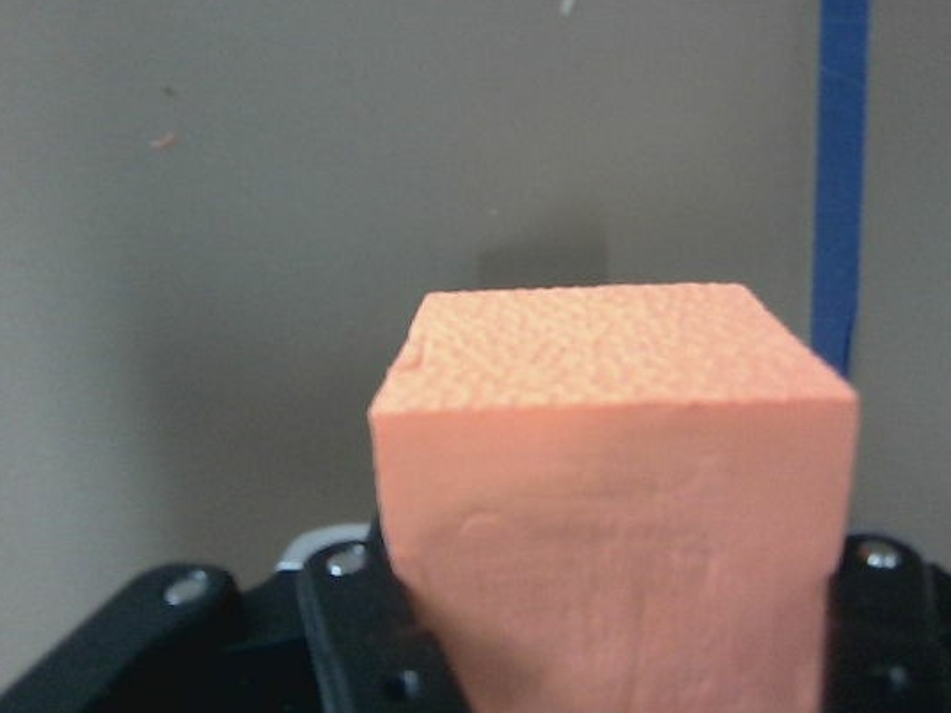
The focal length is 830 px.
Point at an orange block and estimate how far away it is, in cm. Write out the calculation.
Location: (614, 465)
Endpoints: (378, 498), (847, 498)
Apparent size = 847 - 378 = 469 px
Physical size ≈ 6.1 cm
Depth = focal length * physical size / apparent size = 830 * 6.1 / 469 = 10.8 cm
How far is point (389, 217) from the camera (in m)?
0.179
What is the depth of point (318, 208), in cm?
17.9
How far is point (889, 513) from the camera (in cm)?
19.1
